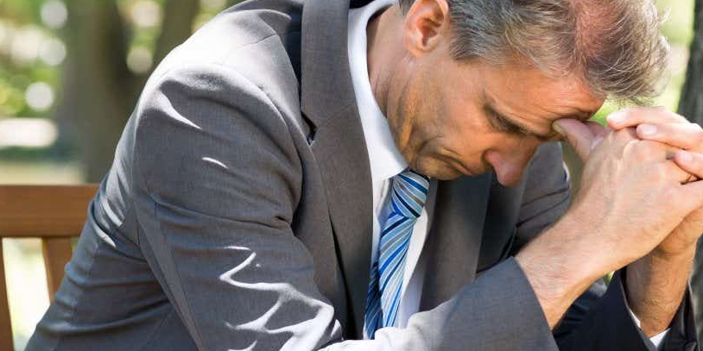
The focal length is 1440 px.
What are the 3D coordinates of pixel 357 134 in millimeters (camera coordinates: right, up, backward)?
(9, 62, -2163)

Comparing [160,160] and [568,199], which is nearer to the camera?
[160,160]

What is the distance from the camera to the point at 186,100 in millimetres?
2033

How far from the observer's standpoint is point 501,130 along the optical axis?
217cm

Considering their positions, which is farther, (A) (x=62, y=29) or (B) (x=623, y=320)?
(A) (x=62, y=29)

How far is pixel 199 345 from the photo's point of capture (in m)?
2.00

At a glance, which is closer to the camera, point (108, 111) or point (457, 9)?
point (457, 9)

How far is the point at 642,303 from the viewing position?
2337 mm

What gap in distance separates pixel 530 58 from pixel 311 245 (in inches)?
16.6

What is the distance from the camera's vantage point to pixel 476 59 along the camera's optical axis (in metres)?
2.10

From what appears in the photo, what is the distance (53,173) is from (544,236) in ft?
53.4

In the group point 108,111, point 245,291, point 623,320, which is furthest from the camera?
point 108,111

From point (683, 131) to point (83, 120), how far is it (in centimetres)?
723

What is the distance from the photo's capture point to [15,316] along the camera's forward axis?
9.15m

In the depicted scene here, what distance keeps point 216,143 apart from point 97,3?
21.5ft

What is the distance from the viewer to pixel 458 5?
2100mm

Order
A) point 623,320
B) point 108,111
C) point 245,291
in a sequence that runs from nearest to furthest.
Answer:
1. point 245,291
2. point 623,320
3. point 108,111

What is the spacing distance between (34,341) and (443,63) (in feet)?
2.59

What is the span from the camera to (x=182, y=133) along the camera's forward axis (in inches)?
79.2

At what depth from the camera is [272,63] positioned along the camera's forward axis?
7.10 feet

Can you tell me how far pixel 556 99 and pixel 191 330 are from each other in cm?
62

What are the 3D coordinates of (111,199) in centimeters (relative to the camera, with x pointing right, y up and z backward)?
(-37, -4, -220)

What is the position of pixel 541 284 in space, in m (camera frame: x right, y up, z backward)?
(0.26, -0.15, -2.01)
